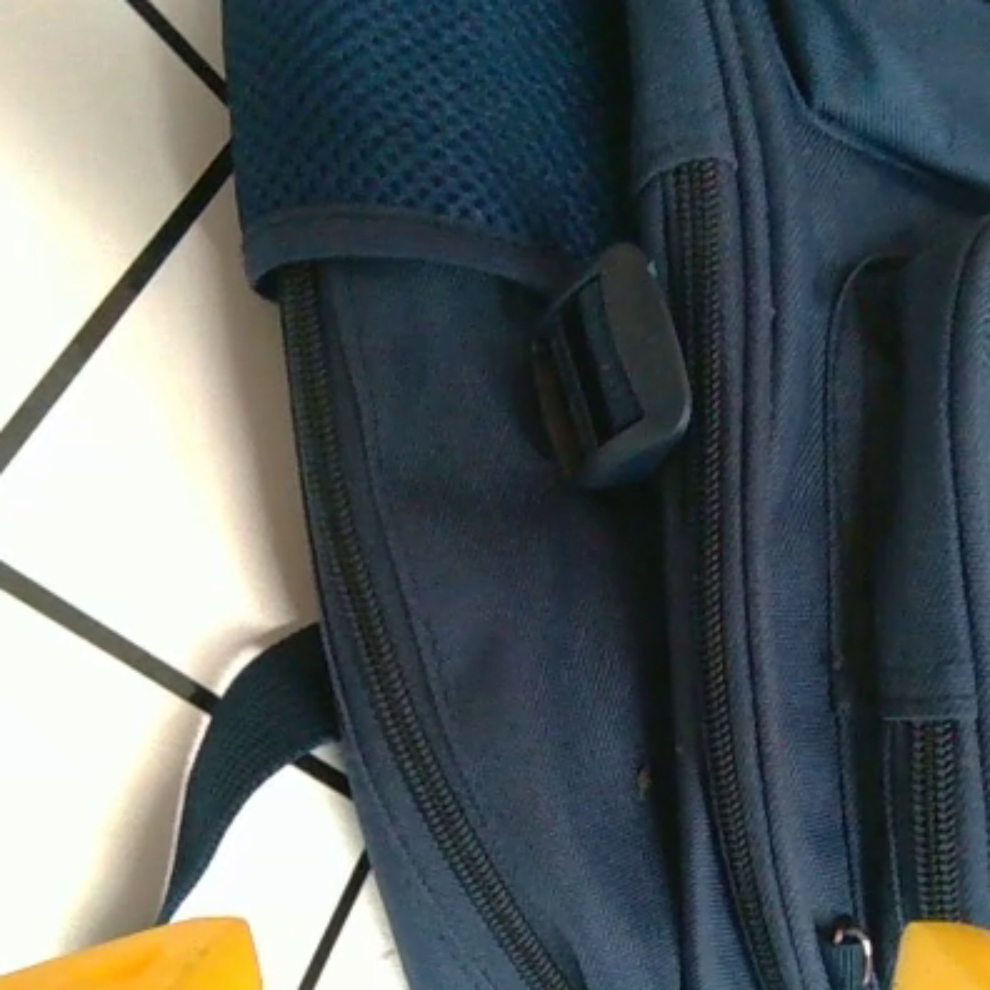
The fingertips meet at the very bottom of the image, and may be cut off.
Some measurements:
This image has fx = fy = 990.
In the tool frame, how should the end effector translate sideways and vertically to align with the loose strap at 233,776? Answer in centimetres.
left by 6.2cm; down by 3.4cm
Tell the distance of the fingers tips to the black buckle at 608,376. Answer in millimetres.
94mm
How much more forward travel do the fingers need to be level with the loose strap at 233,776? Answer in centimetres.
7.7cm
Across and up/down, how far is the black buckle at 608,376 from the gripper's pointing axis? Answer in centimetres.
right by 0.5cm; up by 3.5cm
